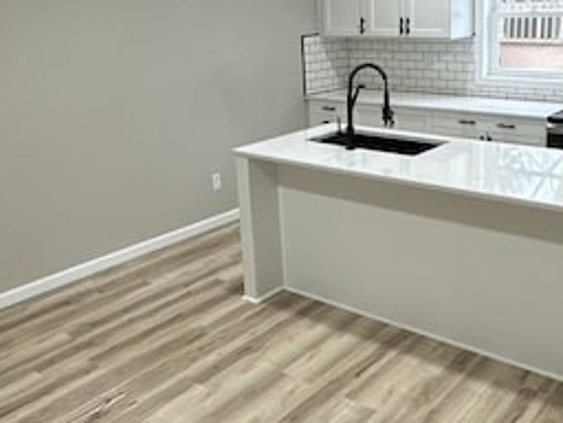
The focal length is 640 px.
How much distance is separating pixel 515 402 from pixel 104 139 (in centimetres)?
286

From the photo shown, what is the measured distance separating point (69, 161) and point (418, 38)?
2.79 metres

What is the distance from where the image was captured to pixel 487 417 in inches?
103

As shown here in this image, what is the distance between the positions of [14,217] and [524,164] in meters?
2.82

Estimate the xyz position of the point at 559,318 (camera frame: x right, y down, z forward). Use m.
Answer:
(1.21, 0.46, 2.73)

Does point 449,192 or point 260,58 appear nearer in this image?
point 449,192

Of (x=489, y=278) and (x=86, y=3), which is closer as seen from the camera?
(x=489, y=278)

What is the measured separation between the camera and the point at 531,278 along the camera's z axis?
2762 millimetres

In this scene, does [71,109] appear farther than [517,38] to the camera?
No

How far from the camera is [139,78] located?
4.27m

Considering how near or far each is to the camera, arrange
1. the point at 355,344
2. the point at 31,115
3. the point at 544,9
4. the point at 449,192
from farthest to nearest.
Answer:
the point at 544,9, the point at 31,115, the point at 355,344, the point at 449,192

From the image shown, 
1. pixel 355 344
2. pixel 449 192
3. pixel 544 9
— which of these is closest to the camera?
pixel 449 192

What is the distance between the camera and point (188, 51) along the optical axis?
4.52m

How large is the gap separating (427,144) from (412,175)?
2.11 ft

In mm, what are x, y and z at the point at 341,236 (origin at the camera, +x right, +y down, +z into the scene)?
(337, 124, 3454)

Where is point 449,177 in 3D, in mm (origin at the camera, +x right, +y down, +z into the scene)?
(743, -155, 2752)

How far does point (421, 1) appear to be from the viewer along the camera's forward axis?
15.8 ft

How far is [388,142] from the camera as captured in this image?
3.49 meters

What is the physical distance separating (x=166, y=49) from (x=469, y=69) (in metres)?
2.38

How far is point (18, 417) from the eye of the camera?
291 cm

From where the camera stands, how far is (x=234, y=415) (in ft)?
9.13

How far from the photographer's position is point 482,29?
191 inches

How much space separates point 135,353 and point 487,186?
1.89 m
